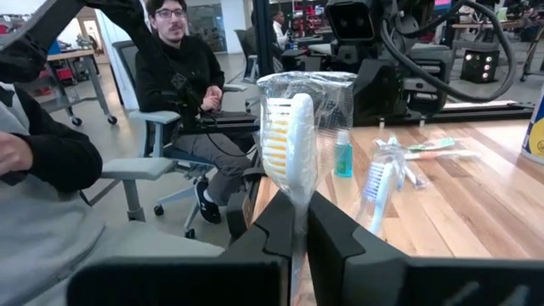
**Question:** Work out how far the surface at (48, 92) is from the surface at (87, 96).
**Answer:** 0.73 m

**Question:** What's the range from the camera to the surface at (48, 92)?
**Answer:** 3.88 m

**Question:** Depth order question: does the surface at (197, 95) come after the surface at (173, 197) going away from the camera?
**Answer:** No

**Question:** Next, the distance between the surface at (18, 143) and the surface at (514, 15).
**Answer:** 6.77 m

**Question:** Tell me the distance from the camera to the surface at (514, 15).
**Answer:** 4.77 m

**Question:** Work out which of the surface at (87, 96) and the surface at (18, 143) is closer to the camera.
**Answer:** The surface at (18, 143)

**Question:** Checking: how far is the surface at (218, 238) from my camera right now?
**Answer:** 1.65 m

